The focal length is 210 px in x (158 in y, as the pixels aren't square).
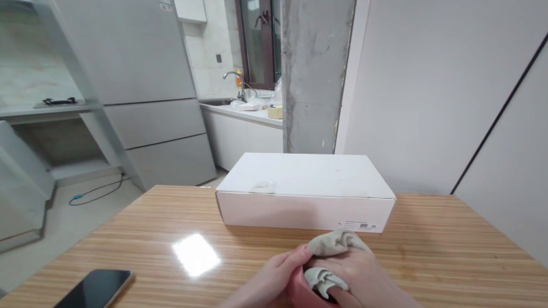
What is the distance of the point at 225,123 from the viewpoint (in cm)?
154.1

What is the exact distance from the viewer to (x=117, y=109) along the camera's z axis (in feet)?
4.153

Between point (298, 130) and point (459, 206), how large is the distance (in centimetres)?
58.5

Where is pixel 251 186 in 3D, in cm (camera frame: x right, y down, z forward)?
(-4.4, 8.9, 42.5)

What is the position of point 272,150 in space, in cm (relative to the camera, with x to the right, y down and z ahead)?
(-0.8, -2.9, 137.4)

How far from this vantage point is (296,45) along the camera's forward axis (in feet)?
2.202

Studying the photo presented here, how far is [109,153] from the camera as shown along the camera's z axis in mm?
2028

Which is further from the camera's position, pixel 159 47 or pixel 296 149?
pixel 159 47

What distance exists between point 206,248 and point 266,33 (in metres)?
1.963

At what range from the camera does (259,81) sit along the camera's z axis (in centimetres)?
221.5

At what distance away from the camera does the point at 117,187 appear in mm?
2011

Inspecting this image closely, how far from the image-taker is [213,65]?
7.763 feet

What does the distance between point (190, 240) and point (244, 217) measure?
13.0cm

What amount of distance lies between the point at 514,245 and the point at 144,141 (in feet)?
5.772

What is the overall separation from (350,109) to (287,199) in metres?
0.487

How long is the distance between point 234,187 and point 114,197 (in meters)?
1.995

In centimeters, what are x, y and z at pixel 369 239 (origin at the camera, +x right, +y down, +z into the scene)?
(19.6, 23.3, 40.7)

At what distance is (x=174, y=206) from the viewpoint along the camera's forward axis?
22.58 inches

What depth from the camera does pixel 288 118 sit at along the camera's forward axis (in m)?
0.842
